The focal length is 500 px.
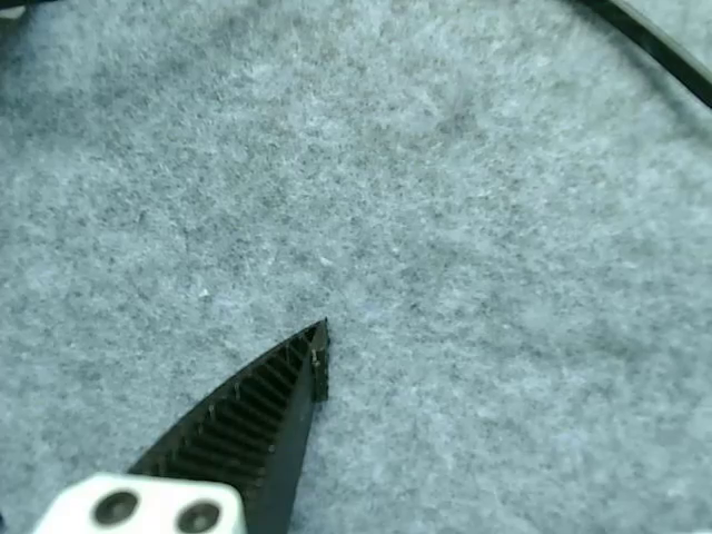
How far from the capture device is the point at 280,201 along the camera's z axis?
0.389ft

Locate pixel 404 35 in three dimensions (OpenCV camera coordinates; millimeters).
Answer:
(11, -52, 113)

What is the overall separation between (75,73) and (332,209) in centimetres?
7.2

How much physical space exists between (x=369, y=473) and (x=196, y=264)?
6.5 cm

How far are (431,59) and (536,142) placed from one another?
3.0 centimetres

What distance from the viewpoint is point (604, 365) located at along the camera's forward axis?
0.369ft

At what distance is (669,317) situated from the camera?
0.362 ft

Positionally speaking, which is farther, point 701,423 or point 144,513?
point 701,423

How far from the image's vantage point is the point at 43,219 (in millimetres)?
126

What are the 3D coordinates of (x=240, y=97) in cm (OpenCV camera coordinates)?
(-2.7, -4.0, 11.8)

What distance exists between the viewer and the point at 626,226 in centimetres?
11.0

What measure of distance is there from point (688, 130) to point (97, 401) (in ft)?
0.495

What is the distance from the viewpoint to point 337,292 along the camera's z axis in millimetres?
117

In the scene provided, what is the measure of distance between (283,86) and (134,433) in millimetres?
92

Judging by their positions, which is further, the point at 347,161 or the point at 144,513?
the point at 347,161

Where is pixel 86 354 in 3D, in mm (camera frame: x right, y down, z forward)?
(-67, 22, 126)

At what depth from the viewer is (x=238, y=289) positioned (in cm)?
12.1

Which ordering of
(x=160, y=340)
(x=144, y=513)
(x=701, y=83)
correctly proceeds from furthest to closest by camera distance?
(x=160, y=340) > (x=701, y=83) > (x=144, y=513)

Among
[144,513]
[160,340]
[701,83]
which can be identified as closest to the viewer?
[144,513]

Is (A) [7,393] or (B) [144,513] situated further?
(A) [7,393]

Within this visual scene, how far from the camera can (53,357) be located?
12.7cm

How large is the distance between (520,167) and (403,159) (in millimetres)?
26

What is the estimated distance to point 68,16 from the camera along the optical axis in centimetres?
12.2
